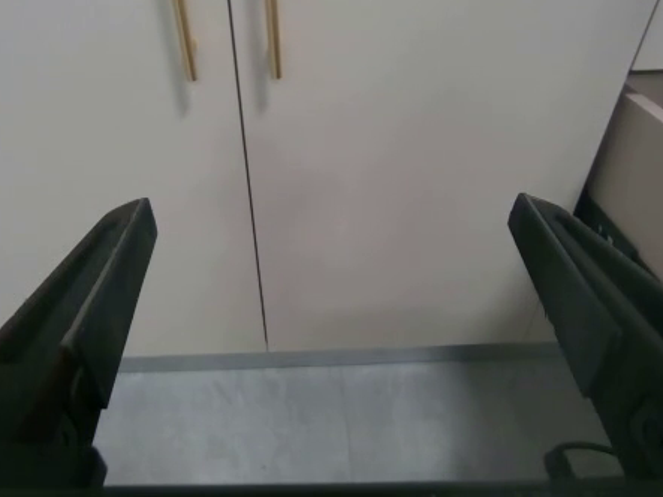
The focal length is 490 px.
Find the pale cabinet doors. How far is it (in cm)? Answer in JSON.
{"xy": [422, 153], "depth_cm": 54.2}
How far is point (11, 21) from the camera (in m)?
0.428
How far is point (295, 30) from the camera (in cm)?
44.9
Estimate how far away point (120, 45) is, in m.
0.447
